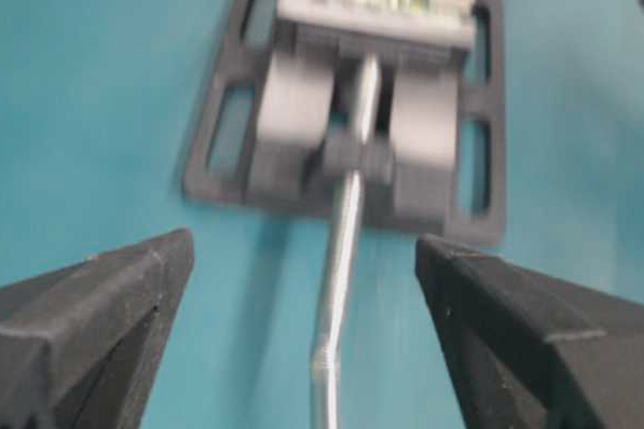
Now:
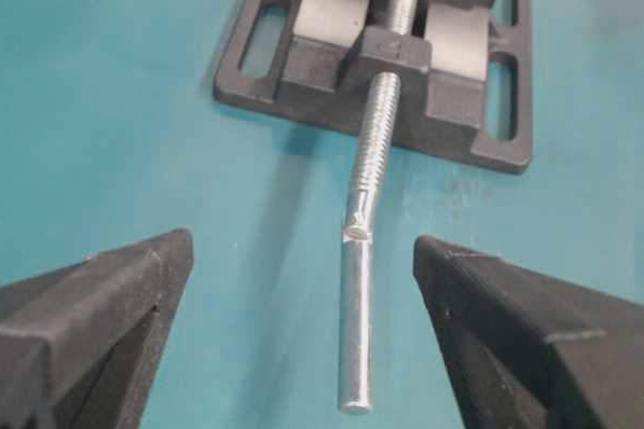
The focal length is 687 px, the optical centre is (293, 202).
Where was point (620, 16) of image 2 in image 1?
[595, 52]
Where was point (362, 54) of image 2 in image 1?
[326, 162]
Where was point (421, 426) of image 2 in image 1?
out of view
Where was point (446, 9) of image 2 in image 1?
[411, 81]
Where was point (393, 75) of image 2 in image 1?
[356, 179]
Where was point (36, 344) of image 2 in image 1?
on the gripper
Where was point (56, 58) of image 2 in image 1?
[28, 173]
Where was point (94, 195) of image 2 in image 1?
hidden
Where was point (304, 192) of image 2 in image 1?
[280, 293]
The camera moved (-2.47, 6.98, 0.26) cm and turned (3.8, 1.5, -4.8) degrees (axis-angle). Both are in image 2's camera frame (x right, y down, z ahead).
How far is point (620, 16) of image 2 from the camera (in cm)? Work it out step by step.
Match in image 1: (595, 52)
Lens distortion: small
Corrected for the turn = (595, 52) rotated by (-3.8, -1.5, 4.8) degrees = (580, 125)
Parallax in y = 125 - 16 = 109 px
Pixels from centre = 125 - 202 = -77 px
Depth = (focal length · move down - pixels from centre · move ahead) / parallax = (687 · 6.98 - (-77) · 0.26) / 109 = (4795.26 - (-20.02)) / 109 = 4815.28 / 109 = 44.2 cm
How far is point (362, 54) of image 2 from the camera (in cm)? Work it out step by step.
Match in image 1: (326, 162)
Lens distortion: small
Corrected for the turn = (326, 162) rotated by (-3.8, -1.5, 4.8) degrees = (309, 210)
Parallax in y = 210 - 54 = 156 px
Pixels from centre = 210 - 202 = 8 px
Depth = (focal length · move down - pixels from centre · move ahead) / parallax = (687 · 6.98 - 8 · 0.26) / 156 = (4795.26 - 2.08) / 156 = 4793.18 / 156 = 30.7 cm
